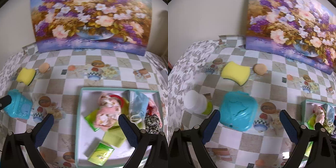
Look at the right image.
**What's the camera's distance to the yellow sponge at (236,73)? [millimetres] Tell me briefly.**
Close to 273 mm.

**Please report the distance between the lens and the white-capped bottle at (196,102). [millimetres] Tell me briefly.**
Roughly 146 mm.

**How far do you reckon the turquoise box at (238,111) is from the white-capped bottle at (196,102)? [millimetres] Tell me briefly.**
Best guess: 103 mm.

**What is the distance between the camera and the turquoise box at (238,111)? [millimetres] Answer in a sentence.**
That's 156 mm.

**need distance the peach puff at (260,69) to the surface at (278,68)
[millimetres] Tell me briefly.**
Somewhere around 87 mm.

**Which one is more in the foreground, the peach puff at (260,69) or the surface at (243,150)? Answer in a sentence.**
It looks like the surface at (243,150) is nearer.

